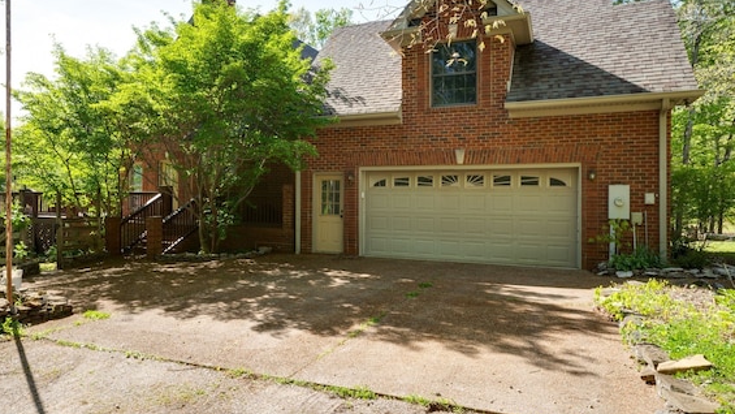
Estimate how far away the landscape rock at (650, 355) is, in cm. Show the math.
Edge pixels: (631, 346), (663, 362)
Real size ≈ 30.0 cm
Apparent size = √((663 − 631)² + (362 − 346)²) = 36 px
Focal length ≈ 480 px
Depth = focal length × real size / apparent size = 480 × 30.0 / 36 = 400.0 cm
